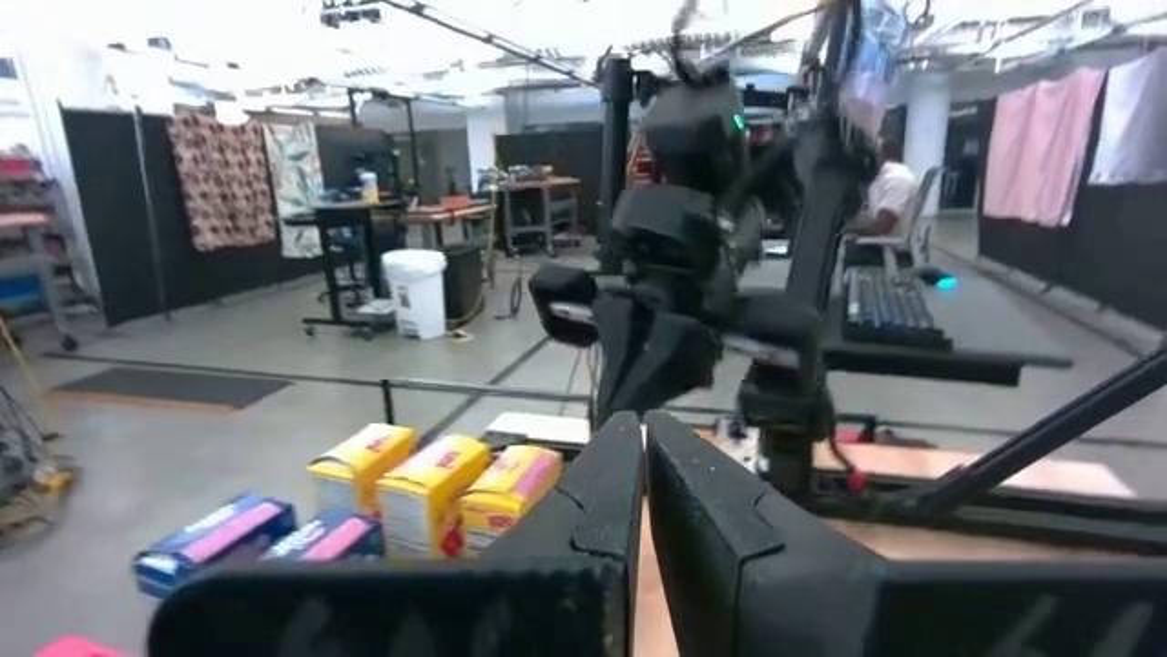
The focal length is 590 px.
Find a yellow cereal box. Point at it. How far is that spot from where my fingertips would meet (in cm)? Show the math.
Where the fingertips would meet: at (643, 437), depth ≈ 11.0 cm
Yellow cereal box: at (520, 475), depth ≈ 38.0 cm
Forward = object depth - fingertip depth = 38.0 - 11.0 = 27.0 cm
Right of the fingertips ≈ -5.4 cm
Down from the fingertips ≈ 7.2 cm
Total distance = √(forward² + right² + down²) = √(27.0² + (-5.4)² + 7.2²) = 28.5 cm
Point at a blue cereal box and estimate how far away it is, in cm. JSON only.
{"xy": [338, 537], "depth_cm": 32.2}
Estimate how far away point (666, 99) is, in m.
0.382
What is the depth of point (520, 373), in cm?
353.7
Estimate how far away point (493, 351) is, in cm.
391.7
